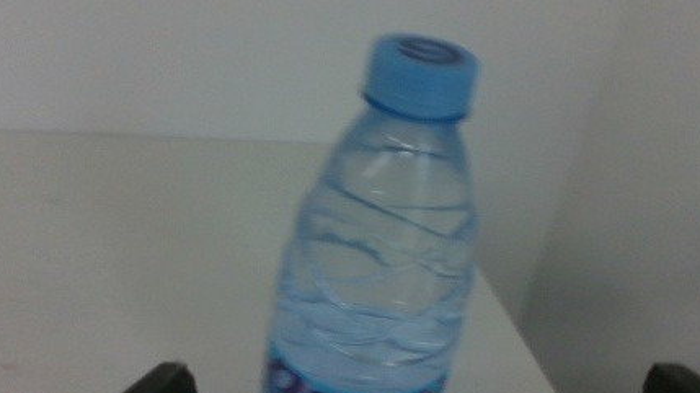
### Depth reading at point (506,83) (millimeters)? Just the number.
556

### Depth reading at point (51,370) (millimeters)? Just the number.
300

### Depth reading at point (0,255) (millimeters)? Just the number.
365

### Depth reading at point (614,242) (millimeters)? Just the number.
536

